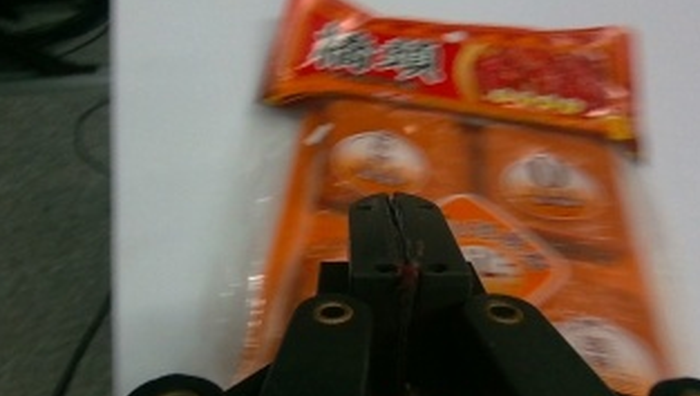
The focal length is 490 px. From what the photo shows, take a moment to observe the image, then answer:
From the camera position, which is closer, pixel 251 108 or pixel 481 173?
pixel 481 173

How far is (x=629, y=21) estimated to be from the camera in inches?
13.01

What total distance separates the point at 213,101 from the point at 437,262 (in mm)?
187

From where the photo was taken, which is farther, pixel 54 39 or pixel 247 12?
pixel 54 39

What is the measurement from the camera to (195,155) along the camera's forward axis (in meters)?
0.213

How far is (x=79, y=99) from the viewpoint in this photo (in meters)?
1.253

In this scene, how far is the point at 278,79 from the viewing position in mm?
238

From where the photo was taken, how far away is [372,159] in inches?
7.67

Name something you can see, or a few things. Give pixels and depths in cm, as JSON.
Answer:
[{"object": "pack", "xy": [528, 175], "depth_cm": 19.7}]

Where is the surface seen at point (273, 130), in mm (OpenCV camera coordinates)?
(-36, -31, 228)

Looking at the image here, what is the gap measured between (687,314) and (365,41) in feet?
0.640

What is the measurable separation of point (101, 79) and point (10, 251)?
1.768ft

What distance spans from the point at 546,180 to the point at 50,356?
0.940 metres

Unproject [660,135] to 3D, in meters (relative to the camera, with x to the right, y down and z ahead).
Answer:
(0.162, -0.033, 0.255)

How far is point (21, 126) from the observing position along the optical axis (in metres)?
1.178

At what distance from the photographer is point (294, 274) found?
166 mm

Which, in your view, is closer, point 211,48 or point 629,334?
point 629,334

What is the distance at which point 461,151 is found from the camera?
0.204 meters
